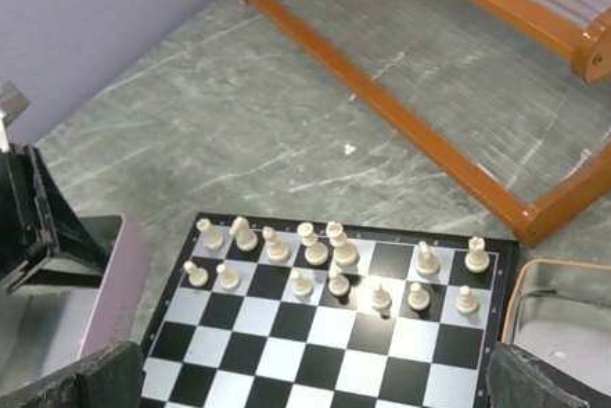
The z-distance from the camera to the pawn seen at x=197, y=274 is 19.8 inches.
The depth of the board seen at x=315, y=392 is 16.9 inches.
